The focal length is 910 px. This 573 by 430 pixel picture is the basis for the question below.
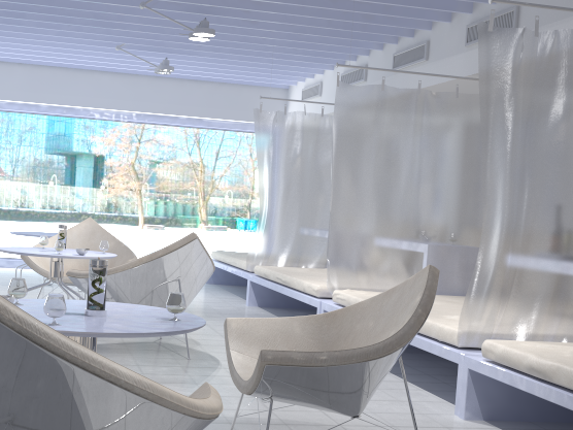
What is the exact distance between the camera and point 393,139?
21.9ft

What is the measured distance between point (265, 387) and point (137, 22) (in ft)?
18.1

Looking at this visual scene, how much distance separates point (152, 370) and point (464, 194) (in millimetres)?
2933

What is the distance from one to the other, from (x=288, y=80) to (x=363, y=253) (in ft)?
16.5

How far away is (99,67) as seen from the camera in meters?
10.9

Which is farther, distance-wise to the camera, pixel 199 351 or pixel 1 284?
pixel 1 284

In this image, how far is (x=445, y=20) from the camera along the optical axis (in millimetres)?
7196

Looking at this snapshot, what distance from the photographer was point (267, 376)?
9.78 ft

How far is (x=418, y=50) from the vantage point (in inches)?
304

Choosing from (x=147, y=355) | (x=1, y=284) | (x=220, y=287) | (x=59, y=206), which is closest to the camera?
(x=147, y=355)

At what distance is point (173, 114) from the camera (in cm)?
1123

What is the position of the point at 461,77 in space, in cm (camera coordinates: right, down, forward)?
(125, -99, 676)

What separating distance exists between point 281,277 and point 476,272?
323 cm

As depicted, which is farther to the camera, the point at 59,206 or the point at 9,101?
the point at 59,206

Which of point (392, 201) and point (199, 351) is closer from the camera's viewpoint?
point (199, 351)

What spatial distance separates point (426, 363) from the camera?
19.6 feet

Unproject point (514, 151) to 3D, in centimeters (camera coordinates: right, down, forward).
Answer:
(106, -30, 439)

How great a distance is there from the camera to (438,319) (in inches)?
195

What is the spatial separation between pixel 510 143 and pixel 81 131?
919cm

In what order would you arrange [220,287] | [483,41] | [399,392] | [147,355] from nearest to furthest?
[483,41] < [399,392] < [147,355] < [220,287]

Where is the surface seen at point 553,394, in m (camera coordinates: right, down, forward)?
(1.04, 0.70, 3.65)

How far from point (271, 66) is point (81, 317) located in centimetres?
743

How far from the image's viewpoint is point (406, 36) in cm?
787
